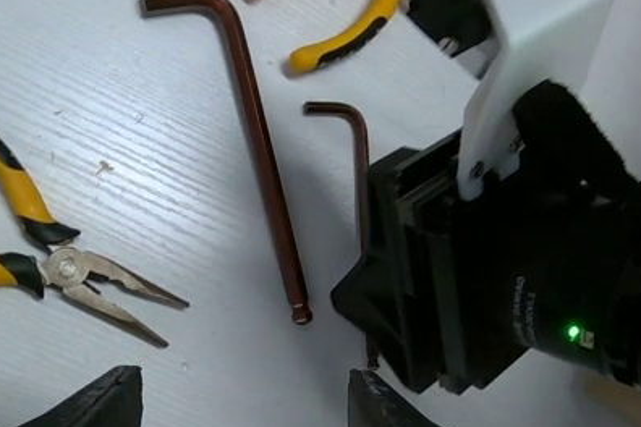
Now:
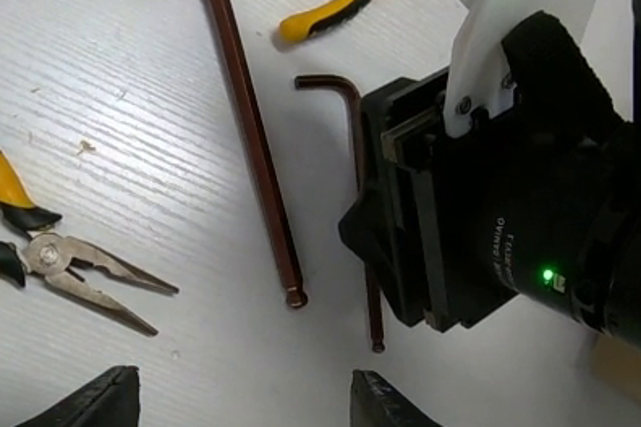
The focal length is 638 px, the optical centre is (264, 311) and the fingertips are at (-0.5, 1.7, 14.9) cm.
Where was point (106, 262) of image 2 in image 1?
[121, 277]
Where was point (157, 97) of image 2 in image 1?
[173, 121]
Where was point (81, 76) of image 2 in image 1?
[102, 100]
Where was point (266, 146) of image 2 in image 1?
[275, 168]
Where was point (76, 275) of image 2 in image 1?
[93, 288]
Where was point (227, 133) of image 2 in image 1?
[238, 156]
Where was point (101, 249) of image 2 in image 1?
[116, 264]
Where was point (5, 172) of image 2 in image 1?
[28, 189]
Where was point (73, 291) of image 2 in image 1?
[89, 303]
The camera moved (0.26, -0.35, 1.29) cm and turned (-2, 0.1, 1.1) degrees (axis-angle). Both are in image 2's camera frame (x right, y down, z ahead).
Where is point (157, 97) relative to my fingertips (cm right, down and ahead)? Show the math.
In image 1: (173, 121)
Lens distortion: small
With the camera's turn undone = (173, 121) rotated by (2, -0.1, -1.1) degrees = (167, 98)
Parallax in x = 167 - 157 = 10 px
Pixels from centre = 167 - 264 = -97 px
Depth = (focal length * move right - pixels from centre * move ahead) / parallax = (638 * 0.26 - (-97) * 1.29) / 10 = (165.88 - (-125.13)) / 10 = 291.01 / 10 = 29.1 cm
Right of the camera = (x - centre x) * depth / focal length = (157 - 264) * 29.1 / 638 = -4.9 cm
Down from the camera = (y - centre y) * depth / focal length = (97 - 311) * 29.1 / 638 = -9.8 cm
From the fingertips = (right, down, depth) - fingertips = (-4.9, -9.8, 29.1) - (-0.5, 1.7, 14.9) = (-4.4, -11.5, 14.2) cm
Is that point where the fingertips would close? no
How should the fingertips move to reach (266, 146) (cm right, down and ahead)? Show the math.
In image 1: (275, 168)
Lens distortion: small
With the camera's turn undone = (275, 168) rotated by (2, -0.1, -1.1) degrees = (271, 144)
Parallax in x = 271 - 266 = 5 px, too small to triangulate
Estimated depth ~ 30.9 cm
Right of the camera = (x - centre x) * depth / focal length = (266 - 264) * 30.9 / 638 = 0.1 cm
Down from the camera = (y - centre y) * depth / focal length = (146 - 311) * 30.9 / 638 = -8.0 cm
From the fingertips = (right, down, depth) - fingertips = (0.1, -8.0, 30.9) - (-0.5, 1.7, 14.9) = (0.6, -9.7, 16.0) cm
Is that point where the fingertips would close? no
